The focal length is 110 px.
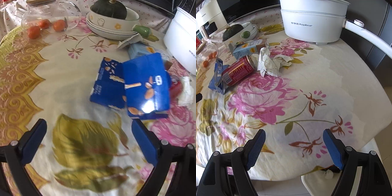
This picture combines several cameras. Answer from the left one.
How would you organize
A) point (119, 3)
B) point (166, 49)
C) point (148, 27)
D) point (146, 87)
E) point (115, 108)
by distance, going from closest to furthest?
point (146, 87), point (115, 108), point (119, 3), point (166, 49), point (148, 27)

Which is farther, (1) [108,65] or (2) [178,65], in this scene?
(2) [178,65]

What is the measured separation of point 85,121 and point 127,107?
0.070 metres

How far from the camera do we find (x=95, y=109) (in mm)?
178

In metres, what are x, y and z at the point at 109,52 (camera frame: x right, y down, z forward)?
(0.030, -0.111, 0.248)

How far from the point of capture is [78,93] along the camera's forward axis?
0.607 feet

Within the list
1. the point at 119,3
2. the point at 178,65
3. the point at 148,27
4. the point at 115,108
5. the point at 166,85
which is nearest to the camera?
the point at 166,85

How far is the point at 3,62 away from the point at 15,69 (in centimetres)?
6.3

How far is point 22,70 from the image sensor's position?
184mm

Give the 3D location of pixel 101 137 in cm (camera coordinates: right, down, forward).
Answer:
(0.6, 6.1, 15.9)

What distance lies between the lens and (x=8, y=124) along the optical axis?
0.441 feet

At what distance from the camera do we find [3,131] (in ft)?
0.416

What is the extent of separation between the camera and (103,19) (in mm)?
214

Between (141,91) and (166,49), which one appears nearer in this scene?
(141,91)

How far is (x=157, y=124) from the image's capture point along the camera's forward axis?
182 millimetres

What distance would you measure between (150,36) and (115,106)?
357mm

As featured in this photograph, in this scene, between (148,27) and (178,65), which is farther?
(148,27)

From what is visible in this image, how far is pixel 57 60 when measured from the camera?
21.0 cm

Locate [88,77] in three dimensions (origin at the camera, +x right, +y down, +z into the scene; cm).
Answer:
(-1.7, -3.9, 20.4)

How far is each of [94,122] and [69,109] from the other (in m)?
0.044

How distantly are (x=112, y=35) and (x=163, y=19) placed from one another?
354mm

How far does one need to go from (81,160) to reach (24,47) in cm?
29.2

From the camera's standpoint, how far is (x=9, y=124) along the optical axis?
0.135 m
